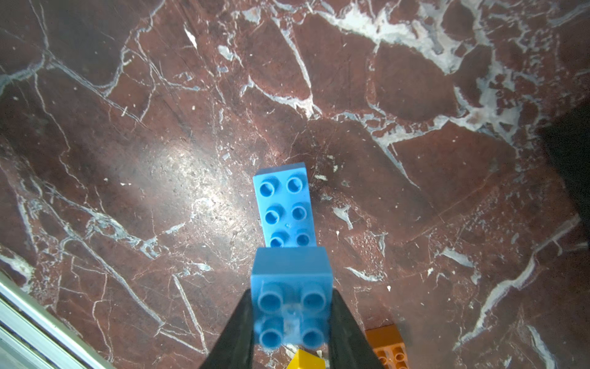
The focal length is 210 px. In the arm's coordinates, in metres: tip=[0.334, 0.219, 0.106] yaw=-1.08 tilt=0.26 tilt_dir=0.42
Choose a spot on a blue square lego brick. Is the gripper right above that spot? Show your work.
Blue square lego brick: pixel (292, 287)
Where the gripper would land: (291, 299)
Error right in the image ≈ 0.000 m
Error up in the image ≈ 0.016 m
Image right, in the arm's axes = (cos(yaw), sin(yaw)) = (cos(-1.08), sin(-1.08)) = (0.471, -0.882)
Image up, in the arm's axes = (-sin(yaw), cos(yaw)) = (0.882, 0.471)
Move = error right · image right + error up · image up = 0.000 · (0.471, -0.882) + 0.016 · (0.882, 0.471) = (0.014, 0.008) m
New position = tip + move = (0.334, 0.219) + (0.014, 0.008) = (0.348, 0.227) m
Length of the move = √(0.014² + 0.008²) = 0.016 m
Lined up (within 0.02 m)? 0.016 < 0.02, so yes
